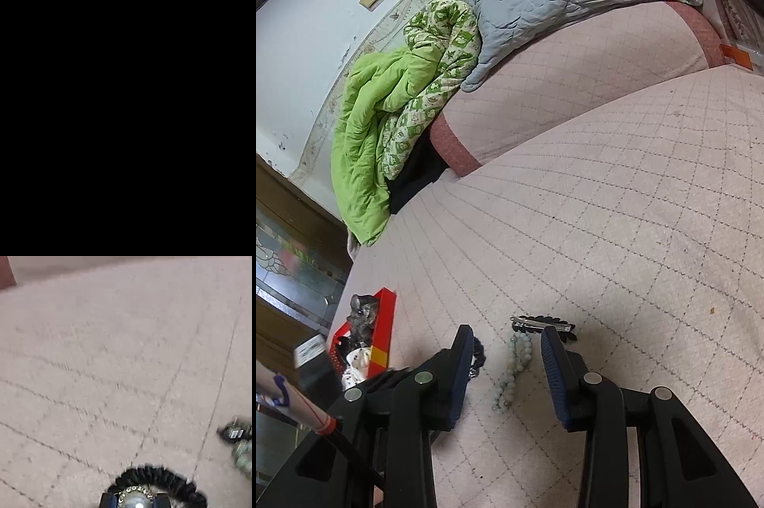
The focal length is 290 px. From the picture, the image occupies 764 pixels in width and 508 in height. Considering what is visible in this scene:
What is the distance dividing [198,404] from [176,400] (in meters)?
0.015

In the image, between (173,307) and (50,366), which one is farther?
(173,307)

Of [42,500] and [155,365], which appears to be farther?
[155,365]

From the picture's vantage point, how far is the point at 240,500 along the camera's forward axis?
131 mm

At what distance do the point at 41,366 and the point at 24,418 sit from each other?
6.1 centimetres

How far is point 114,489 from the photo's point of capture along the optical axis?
0.135m

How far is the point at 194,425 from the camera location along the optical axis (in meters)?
0.175

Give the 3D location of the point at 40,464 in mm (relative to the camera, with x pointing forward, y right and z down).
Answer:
(160, -51, 48)

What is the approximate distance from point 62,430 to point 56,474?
0.034 meters

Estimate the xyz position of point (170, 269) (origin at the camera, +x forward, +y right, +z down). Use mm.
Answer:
(418, 68, -178)

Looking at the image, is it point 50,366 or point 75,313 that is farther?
point 75,313

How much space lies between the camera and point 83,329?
279mm

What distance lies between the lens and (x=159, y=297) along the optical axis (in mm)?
328

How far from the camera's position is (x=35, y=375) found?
0.229 meters

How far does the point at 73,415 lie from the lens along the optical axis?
0.189 meters

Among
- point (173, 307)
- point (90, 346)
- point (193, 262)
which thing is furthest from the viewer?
point (193, 262)

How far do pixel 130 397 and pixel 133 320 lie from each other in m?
0.115

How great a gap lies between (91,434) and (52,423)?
1.15 inches

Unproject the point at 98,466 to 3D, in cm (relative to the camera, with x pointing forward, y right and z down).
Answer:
(15.6, -1.5, 4.8)

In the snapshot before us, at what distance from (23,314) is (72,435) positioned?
21.8 cm

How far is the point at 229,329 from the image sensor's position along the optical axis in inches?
10.41

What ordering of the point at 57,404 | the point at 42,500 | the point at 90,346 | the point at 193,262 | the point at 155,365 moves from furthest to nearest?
the point at 193,262 > the point at 90,346 > the point at 155,365 > the point at 57,404 > the point at 42,500

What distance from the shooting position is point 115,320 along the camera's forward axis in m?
0.289
